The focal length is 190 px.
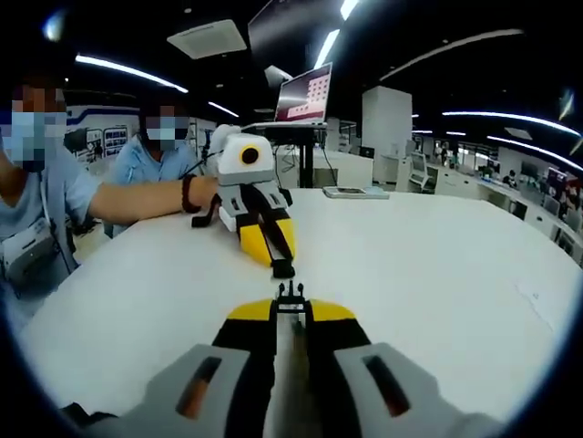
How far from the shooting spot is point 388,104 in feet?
11.701

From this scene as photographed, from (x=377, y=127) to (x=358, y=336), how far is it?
4748mm

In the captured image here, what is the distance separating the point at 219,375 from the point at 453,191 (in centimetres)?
289.2

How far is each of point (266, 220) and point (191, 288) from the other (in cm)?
11.9

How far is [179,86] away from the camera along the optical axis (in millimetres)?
3331

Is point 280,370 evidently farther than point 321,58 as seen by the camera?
No

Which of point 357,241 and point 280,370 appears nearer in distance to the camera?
point 280,370

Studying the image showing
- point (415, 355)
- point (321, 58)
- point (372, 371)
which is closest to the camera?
point (372, 371)

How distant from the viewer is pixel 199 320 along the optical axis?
0.121m

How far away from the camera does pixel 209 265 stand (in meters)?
0.189

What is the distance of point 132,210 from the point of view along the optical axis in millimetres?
283

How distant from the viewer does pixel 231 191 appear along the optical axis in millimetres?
247

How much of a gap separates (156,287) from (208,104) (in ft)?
20.455

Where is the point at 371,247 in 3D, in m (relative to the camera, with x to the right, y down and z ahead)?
(0.101, 0.038, 0.224)

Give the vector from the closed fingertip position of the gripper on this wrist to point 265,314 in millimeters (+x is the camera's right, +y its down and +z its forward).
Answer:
(-25, -4, -36)

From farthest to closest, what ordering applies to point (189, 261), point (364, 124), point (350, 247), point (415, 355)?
point (364, 124) > point (350, 247) > point (189, 261) > point (415, 355)

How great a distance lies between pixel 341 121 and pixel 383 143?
5.289ft

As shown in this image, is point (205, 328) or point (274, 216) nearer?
point (205, 328)

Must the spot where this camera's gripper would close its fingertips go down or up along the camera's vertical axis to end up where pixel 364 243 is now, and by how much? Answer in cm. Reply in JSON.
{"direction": "up", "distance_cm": 2.2}

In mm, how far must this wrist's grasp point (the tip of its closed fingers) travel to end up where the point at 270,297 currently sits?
38

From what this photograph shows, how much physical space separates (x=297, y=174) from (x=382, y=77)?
375.1cm

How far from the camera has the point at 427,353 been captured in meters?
0.081

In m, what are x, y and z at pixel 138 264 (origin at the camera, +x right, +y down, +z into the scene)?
(-0.188, 0.057, 0.176)

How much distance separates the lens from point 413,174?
9.163ft

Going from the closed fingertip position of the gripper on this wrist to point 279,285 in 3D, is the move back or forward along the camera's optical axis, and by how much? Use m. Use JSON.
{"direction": "forward", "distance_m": 0.024}

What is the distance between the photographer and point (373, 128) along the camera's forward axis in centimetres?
399.8

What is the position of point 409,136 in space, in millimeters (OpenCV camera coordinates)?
(2821, -1931, 3625)
